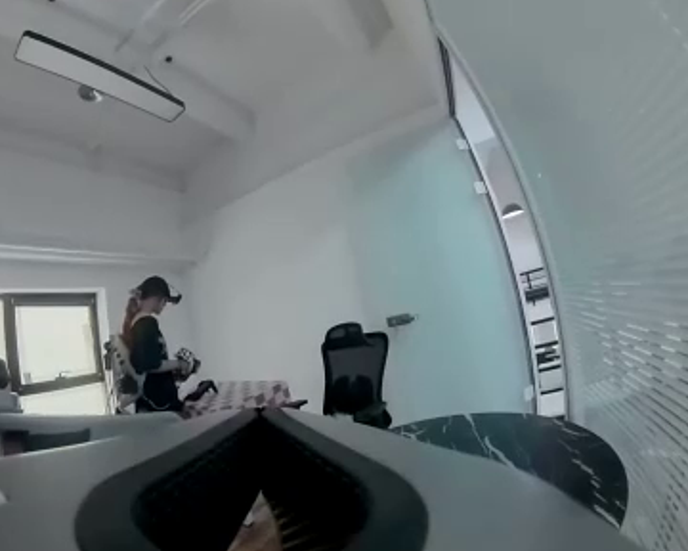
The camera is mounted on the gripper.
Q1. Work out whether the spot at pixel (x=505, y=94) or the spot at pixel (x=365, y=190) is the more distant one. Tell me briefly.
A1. the spot at pixel (x=365, y=190)

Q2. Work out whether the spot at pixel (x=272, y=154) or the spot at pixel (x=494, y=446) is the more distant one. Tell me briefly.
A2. the spot at pixel (x=272, y=154)

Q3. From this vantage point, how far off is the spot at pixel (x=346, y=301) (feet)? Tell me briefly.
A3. 7.6 ft from the camera.

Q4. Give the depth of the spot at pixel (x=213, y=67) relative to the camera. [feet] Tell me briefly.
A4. 6.7 ft, roughly.

